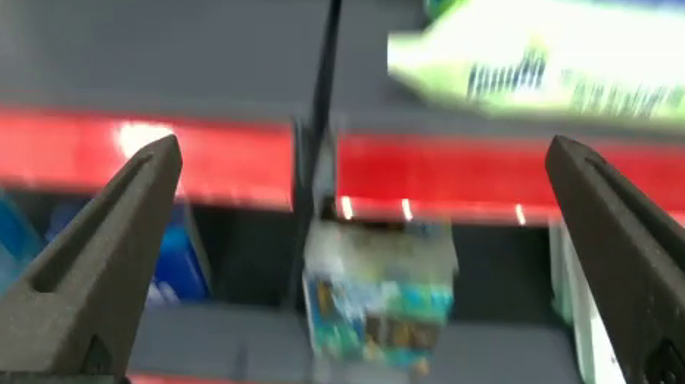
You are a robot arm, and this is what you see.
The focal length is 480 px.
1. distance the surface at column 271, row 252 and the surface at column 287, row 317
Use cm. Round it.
It's about 10cm.
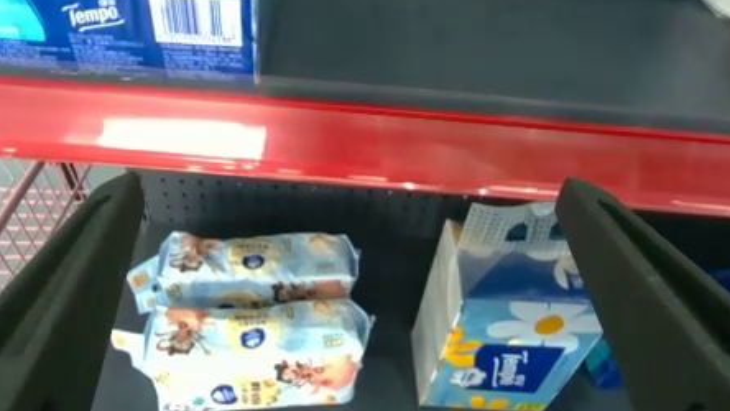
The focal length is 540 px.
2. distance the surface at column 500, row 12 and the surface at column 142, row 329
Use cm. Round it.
It's about 49cm.
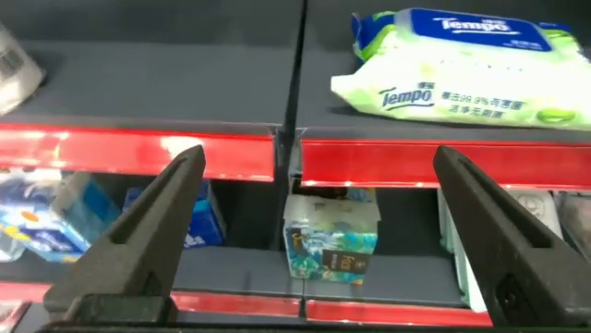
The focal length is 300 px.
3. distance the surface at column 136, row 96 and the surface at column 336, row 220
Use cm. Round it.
It's about 30cm.
